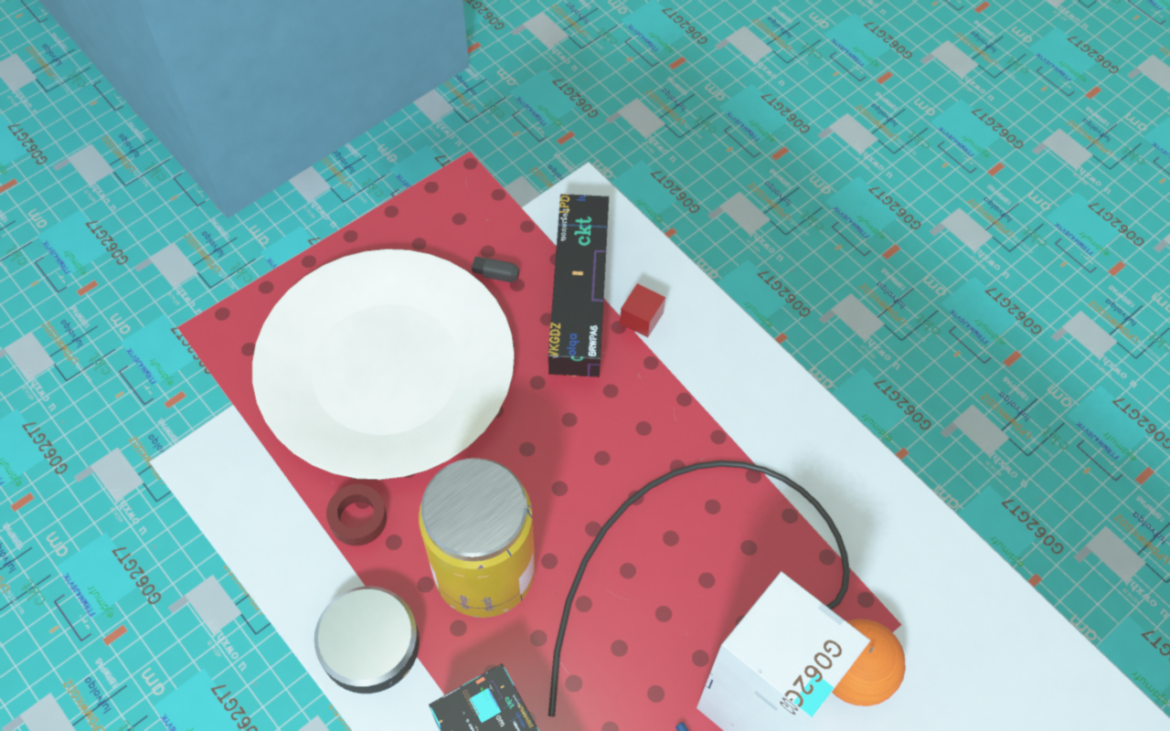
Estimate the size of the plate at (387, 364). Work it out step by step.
Real span ≈ 24.2 cm
Endpoints: (252, 364), (512, 364)
Span in the image = 512 - 252 = 260 px
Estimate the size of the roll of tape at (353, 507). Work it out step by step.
Real span ≈ 5.6 cm
Endpoints: (346, 486), (366, 544)
Span in the image = √((366 - 346)² + (544 - 486)²) = 61 px
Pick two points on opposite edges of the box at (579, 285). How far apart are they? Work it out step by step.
Real span ≈ 4.8 cm
Endpoints: (553, 284), (604, 286)
Span in the image = √((604 - 553)² + (286 - 284)²) = 51 px
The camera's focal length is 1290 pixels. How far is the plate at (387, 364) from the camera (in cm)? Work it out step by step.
Depth = focal length · real span / span in the image = 1290 · 24.2 / 260 = 120.1 cm
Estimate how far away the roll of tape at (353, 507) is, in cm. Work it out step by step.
Depth = focal length · real span / span in the image = 1290 · 5.6 / 61 = 118.4 cm
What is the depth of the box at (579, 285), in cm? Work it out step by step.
Depth = focal length · real span / span in the image = 1290 · 4.8 / 51 = 121.4 cm
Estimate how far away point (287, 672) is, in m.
1.96
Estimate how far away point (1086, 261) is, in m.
2.33
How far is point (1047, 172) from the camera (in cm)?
242.1
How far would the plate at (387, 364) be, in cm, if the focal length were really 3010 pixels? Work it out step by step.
Depth = focal length · real span / span in the image = 3010 · 24.2 / 260 = 280.2 cm
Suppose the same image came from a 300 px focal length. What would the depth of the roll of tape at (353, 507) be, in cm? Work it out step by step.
Depth = focal length · real span / span in the image = 300 · 5.6 / 61 = 27.5 cm
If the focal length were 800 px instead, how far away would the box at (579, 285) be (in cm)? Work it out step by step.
Depth = focal length · real span / span in the image = 800 · 4.8 / 51 = 75.3 cm
